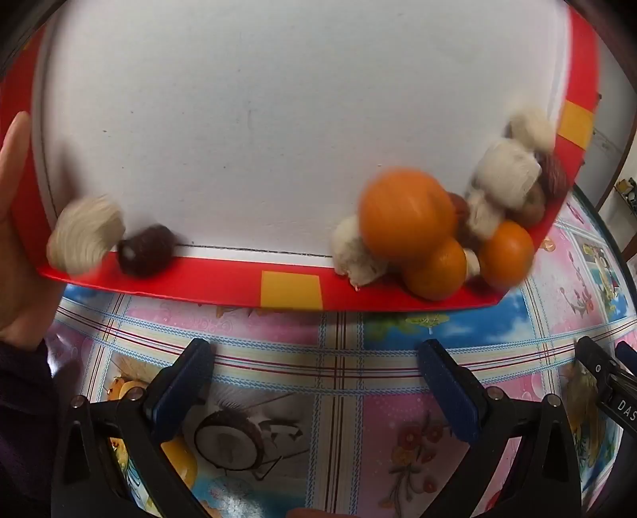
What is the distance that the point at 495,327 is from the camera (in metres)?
0.117

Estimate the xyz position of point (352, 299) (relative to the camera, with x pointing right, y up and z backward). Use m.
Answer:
(0.017, -0.013, -0.111)

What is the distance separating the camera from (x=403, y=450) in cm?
8.3

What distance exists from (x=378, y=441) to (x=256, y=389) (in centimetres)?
6.0

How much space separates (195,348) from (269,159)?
0.283 ft

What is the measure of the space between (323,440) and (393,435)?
31 mm

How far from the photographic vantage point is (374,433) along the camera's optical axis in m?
0.089

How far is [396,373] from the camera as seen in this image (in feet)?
0.348

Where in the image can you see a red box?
(291, 293)

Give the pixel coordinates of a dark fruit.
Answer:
(145, 249)

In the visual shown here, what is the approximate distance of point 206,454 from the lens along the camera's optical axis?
80 millimetres

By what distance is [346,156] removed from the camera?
0.087m

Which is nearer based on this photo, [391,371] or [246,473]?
[246,473]

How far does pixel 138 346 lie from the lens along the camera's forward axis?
10.9cm

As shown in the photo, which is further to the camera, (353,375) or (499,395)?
(353,375)

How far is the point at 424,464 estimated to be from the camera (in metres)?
0.077

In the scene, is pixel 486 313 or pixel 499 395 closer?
pixel 499 395

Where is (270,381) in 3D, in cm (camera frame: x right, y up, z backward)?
(-2.1, -5.1, -10.4)

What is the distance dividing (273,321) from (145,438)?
0.086 meters
